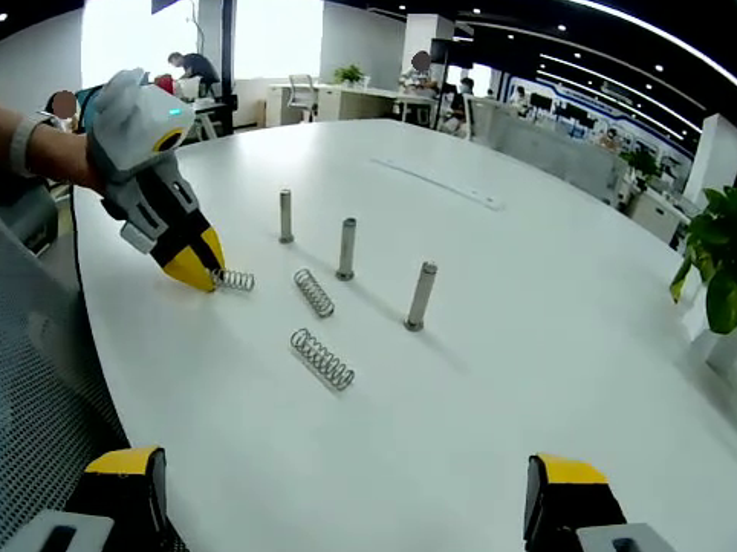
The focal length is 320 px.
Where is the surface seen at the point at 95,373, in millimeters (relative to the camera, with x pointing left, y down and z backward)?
(236, 81, -198)

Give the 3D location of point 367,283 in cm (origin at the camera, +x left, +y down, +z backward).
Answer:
(0.1, 0.7, -30.4)

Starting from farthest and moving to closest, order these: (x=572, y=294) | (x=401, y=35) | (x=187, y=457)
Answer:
(x=401, y=35), (x=572, y=294), (x=187, y=457)

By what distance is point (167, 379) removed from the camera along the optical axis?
0.185 metres

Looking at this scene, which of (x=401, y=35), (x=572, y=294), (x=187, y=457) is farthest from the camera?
(x=401, y=35)

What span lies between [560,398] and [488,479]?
10.2 cm

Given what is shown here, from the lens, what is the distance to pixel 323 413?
18.9 cm

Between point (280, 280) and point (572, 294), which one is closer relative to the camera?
point (280, 280)

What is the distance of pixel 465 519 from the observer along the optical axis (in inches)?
5.49

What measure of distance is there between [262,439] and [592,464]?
236 millimetres

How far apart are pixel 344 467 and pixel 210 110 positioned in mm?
1123

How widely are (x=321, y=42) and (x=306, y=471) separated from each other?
5.399 metres

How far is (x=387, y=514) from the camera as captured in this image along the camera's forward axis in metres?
0.140

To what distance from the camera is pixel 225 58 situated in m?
0.860

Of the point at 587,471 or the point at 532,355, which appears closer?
the point at 587,471

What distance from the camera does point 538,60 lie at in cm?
221.1

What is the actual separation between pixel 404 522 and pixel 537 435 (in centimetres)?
11.5

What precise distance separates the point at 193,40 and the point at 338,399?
457.3cm

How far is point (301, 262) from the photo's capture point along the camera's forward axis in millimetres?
320

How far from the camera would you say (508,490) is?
0.508 feet

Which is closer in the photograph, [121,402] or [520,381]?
[121,402]

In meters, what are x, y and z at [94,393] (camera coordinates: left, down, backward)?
(0.219, 0.091, -0.178)

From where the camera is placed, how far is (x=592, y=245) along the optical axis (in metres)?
0.494
